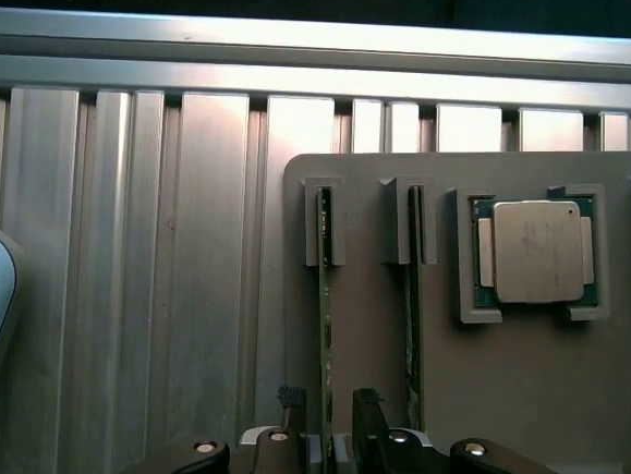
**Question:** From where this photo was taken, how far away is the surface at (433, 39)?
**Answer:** 8.1in

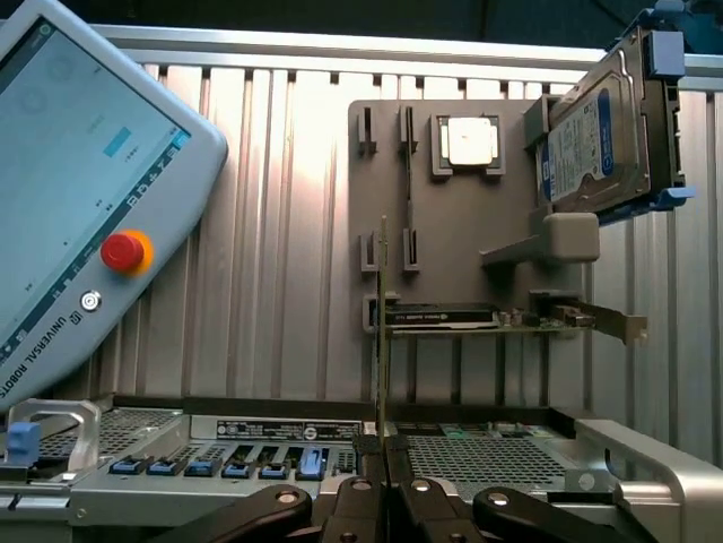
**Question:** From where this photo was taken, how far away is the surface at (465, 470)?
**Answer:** 10.6in

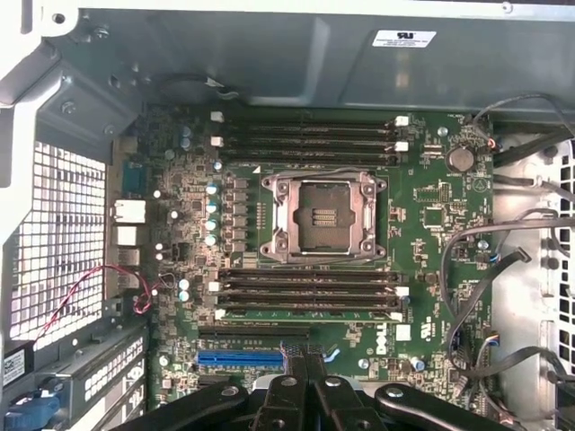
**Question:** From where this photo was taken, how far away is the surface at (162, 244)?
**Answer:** 11.1in

